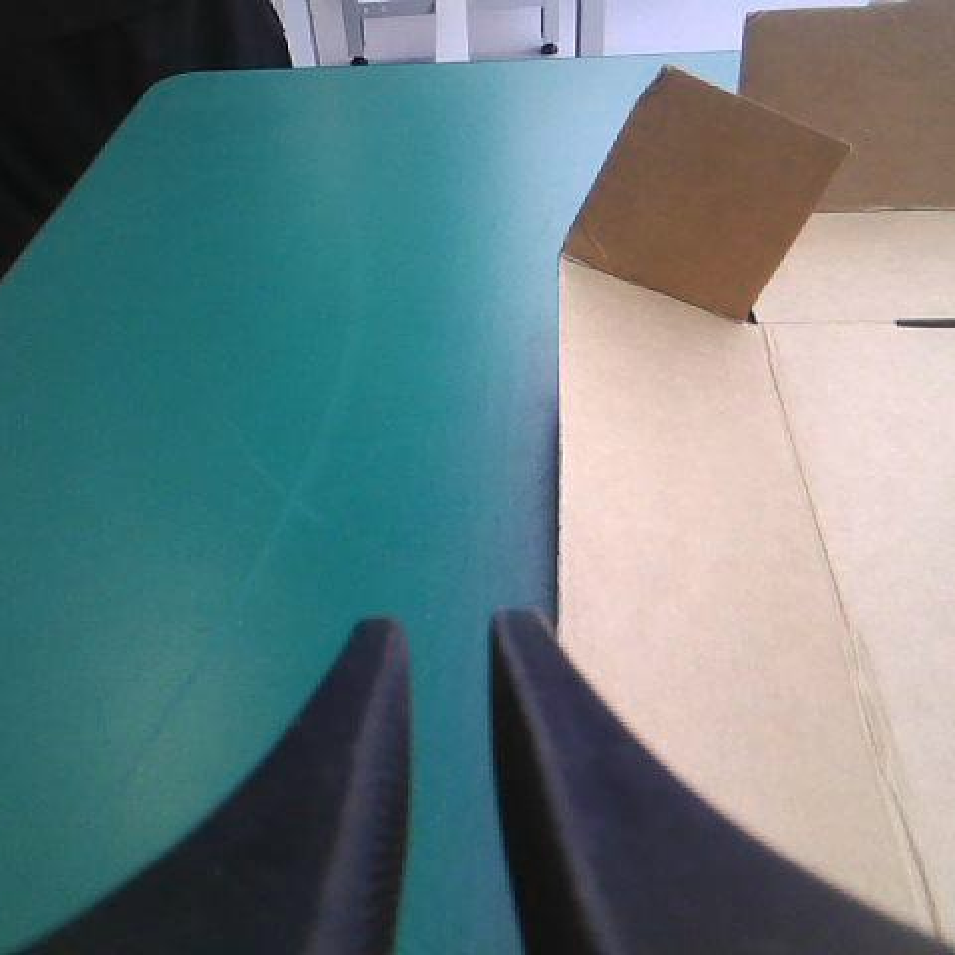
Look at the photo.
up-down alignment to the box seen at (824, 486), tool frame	down: 5.6 cm
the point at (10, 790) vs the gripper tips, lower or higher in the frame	lower
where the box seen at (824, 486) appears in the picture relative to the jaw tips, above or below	above
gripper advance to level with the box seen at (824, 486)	18.5 cm
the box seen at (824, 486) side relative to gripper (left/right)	right
